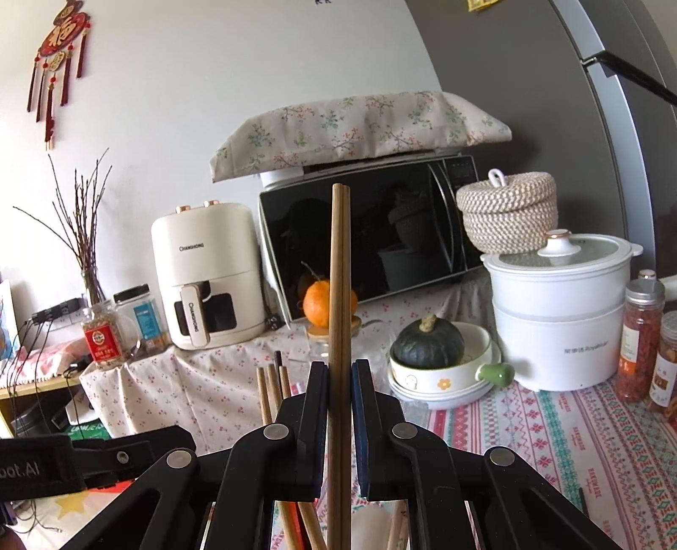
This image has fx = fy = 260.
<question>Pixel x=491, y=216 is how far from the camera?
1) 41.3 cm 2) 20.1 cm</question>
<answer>1</answer>
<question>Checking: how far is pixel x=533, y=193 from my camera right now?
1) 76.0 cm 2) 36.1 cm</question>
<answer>2</answer>
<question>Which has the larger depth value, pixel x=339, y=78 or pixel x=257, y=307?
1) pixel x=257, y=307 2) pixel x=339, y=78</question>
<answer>2</answer>
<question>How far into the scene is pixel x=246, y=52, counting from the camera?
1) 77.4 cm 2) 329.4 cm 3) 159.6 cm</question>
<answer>1</answer>
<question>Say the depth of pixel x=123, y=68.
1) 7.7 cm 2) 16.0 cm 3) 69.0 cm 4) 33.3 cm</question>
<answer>3</answer>
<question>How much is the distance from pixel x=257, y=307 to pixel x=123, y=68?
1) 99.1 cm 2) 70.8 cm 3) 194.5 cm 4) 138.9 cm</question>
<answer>1</answer>
